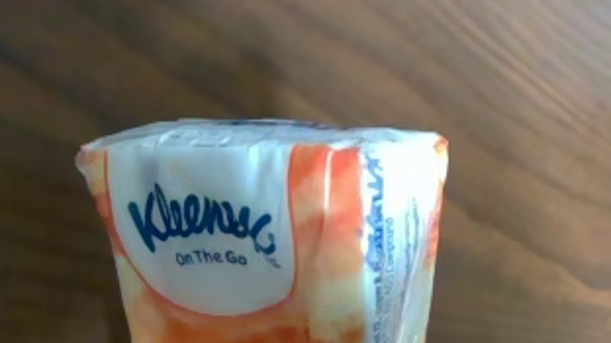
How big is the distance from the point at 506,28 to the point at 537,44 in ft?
0.080

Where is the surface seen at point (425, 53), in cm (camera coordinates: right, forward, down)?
(3.9, 20.5, -3.7)

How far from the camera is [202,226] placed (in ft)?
0.269

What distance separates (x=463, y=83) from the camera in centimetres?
21.9

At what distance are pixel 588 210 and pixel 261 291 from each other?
0.237 metres

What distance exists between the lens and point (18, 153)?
11.9 cm

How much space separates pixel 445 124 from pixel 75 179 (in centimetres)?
12.5

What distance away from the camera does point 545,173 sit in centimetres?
25.4

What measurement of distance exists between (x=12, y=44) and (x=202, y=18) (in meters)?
0.043

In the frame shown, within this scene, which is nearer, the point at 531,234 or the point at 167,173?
the point at 167,173

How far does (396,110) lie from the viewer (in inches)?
7.59

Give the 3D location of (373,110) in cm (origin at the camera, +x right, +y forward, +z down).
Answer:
(2.0, 18.6, -1.7)

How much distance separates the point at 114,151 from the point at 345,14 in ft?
0.366

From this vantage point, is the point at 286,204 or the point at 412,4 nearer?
the point at 286,204

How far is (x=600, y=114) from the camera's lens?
293 millimetres

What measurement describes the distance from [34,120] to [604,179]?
10.10 inches

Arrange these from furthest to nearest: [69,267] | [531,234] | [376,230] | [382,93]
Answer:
[531,234] > [382,93] > [69,267] > [376,230]

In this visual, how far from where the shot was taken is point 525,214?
0.241 meters

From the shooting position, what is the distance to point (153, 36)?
0.461ft

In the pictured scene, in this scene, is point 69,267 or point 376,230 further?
point 69,267

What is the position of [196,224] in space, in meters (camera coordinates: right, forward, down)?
(-0.014, 0.082, 0.007)

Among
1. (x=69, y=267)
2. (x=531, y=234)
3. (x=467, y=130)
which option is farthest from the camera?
(x=531, y=234)

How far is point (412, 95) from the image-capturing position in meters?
0.199
